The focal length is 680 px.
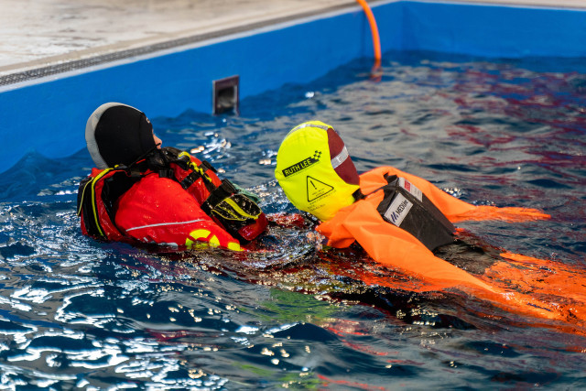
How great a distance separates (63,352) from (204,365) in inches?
24.7

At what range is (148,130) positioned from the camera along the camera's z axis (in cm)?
354

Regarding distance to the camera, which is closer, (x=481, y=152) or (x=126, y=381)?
(x=126, y=381)

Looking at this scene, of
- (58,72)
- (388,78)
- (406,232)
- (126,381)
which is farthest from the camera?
(388,78)

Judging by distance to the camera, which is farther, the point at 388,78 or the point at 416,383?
the point at 388,78

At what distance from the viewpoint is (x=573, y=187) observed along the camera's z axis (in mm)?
5137

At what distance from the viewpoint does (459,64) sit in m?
9.43

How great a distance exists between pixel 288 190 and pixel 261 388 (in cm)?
107

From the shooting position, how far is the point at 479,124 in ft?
22.1

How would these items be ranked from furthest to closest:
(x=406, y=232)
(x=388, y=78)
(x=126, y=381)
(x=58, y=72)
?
(x=388, y=78) > (x=58, y=72) > (x=406, y=232) > (x=126, y=381)

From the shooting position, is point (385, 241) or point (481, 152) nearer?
point (385, 241)

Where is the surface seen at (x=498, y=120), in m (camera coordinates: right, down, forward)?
(2.07, -0.76, 6.83)

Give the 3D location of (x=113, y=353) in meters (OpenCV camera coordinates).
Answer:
(-0.77, 0.68, 2.92)

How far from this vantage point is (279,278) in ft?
11.2

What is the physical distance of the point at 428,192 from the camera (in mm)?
3908

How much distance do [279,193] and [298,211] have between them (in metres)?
0.35

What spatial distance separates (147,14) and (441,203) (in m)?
5.89

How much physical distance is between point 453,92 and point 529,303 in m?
5.18

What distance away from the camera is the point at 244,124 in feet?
22.2

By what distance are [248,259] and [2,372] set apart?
1.27m

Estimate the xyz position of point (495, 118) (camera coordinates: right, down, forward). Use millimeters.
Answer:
(2062, -782, 6895)

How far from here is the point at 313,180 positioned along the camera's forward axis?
10.9 ft

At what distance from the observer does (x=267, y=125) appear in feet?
22.1
